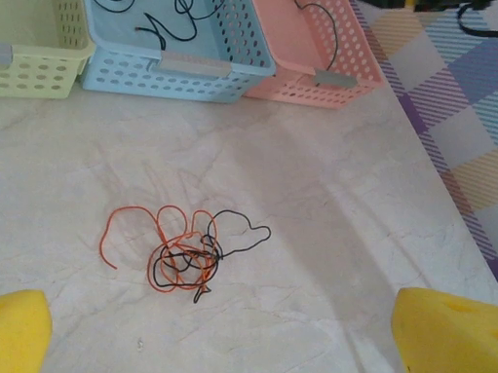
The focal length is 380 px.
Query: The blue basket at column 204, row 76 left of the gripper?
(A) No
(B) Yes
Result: B
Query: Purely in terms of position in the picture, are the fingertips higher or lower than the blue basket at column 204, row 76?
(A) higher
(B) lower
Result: B
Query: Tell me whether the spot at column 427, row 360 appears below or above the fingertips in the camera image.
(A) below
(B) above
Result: A
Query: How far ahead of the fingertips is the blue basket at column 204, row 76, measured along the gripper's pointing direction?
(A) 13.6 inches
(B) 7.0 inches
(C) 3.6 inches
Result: A
